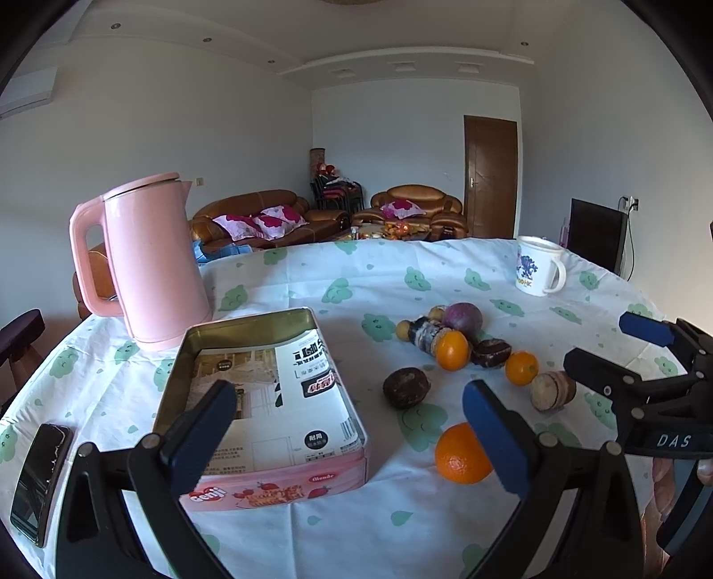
deeper object, the dark purple round fruit seen at (461,316) vs the pink tin box: the dark purple round fruit
width of the dark brown fruit seen at (407,386) in scene: 3.9 cm
line length the pink tin box seen at (295,441) to the dark brown fruit seen at (407,386): 10.3 cm
